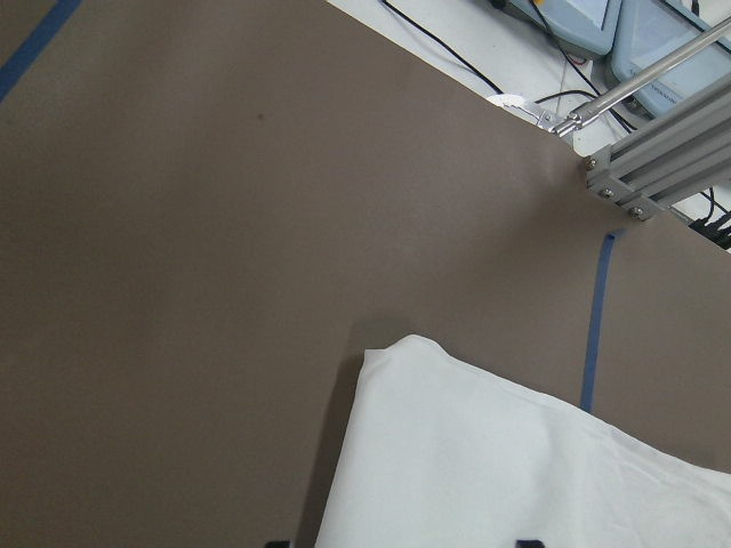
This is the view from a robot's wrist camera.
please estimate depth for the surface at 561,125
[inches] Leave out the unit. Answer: 22.2
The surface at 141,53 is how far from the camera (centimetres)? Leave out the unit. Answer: 30.7
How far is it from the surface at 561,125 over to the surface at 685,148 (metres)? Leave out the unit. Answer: 0.212
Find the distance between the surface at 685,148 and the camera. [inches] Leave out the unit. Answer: 14.4
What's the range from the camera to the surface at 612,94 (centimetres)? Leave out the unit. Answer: 59.7
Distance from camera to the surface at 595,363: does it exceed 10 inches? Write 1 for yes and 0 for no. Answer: 1
